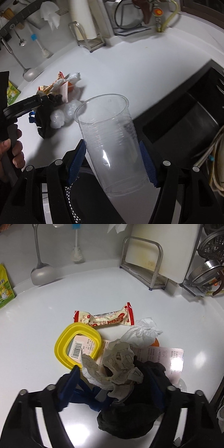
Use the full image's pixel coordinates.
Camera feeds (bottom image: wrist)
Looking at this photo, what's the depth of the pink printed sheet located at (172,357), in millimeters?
133 millimeters

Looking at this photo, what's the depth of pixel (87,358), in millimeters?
99 millimeters

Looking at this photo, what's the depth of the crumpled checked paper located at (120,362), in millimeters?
100 millimeters

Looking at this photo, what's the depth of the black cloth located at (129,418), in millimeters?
80 millimeters

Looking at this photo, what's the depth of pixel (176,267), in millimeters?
201 millimeters

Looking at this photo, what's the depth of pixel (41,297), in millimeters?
260 millimeters

